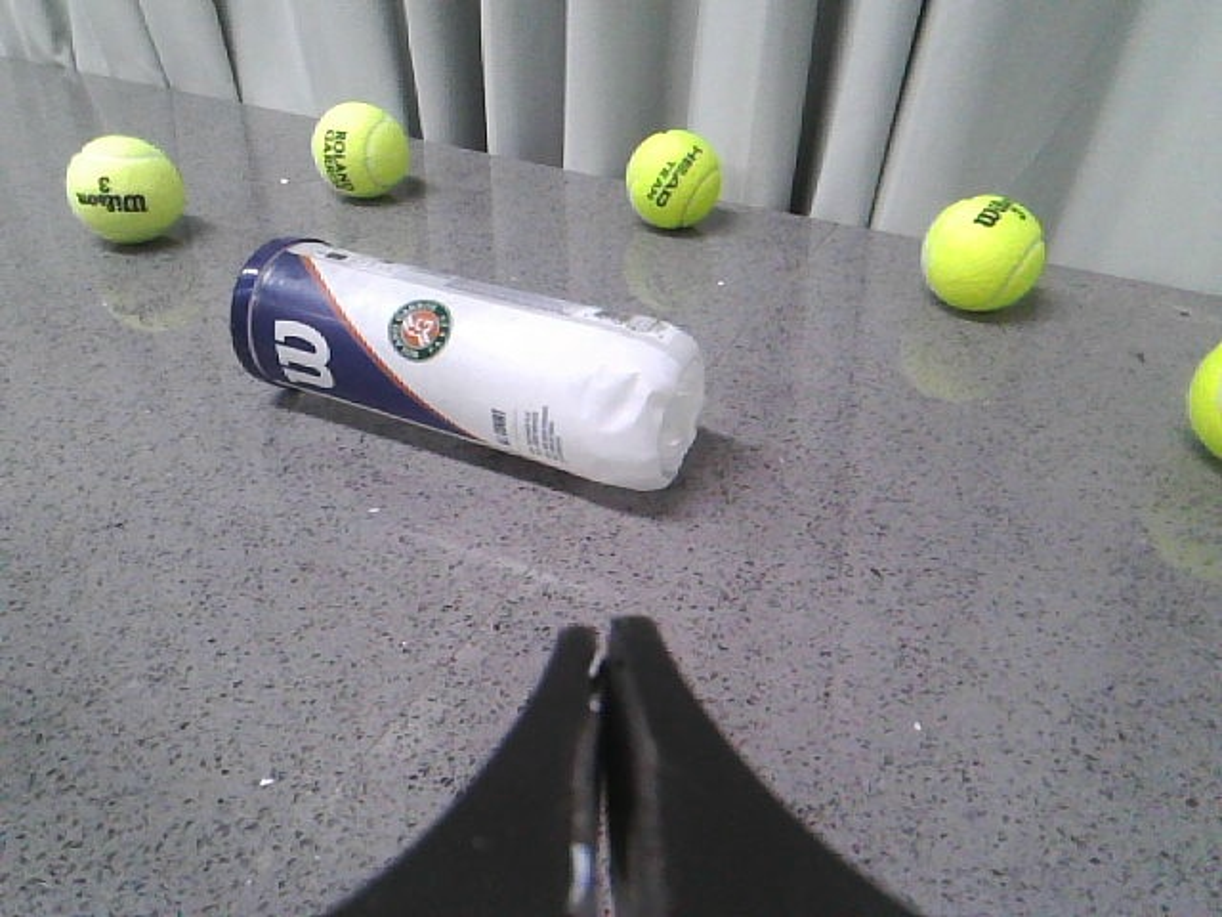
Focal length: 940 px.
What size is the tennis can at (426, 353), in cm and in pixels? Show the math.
Real size ≈ 22.6 cm
Endpoints: (232, 307), (700, 418)
Size in pixels = sqrt((700 - 232)^2 + (418 - 307)^2) = 481 px
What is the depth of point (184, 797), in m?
0.29
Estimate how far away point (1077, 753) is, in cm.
31.1
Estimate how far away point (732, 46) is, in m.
0.67
